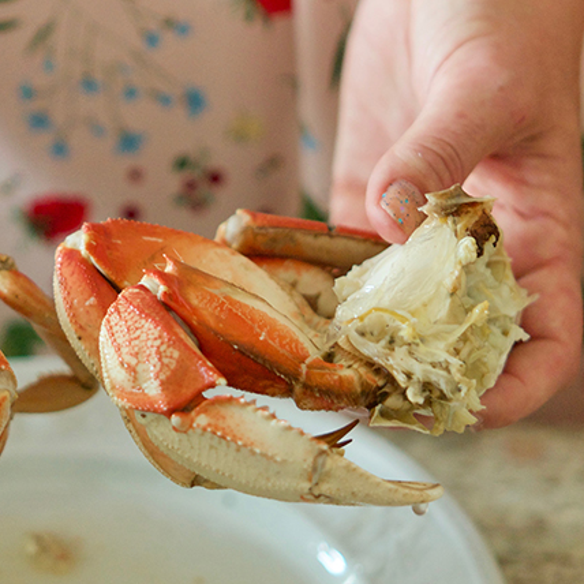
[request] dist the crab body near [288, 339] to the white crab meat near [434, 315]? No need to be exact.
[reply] Approx. 0.05 metres
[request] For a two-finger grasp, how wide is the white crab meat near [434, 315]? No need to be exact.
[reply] Approx. 0.06 metres
